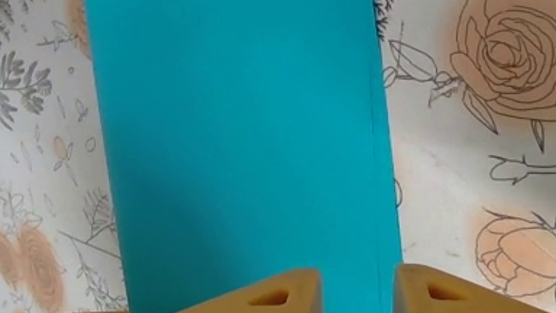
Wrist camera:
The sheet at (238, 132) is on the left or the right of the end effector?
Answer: left
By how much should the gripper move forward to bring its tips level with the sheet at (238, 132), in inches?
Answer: around 2.2 inches
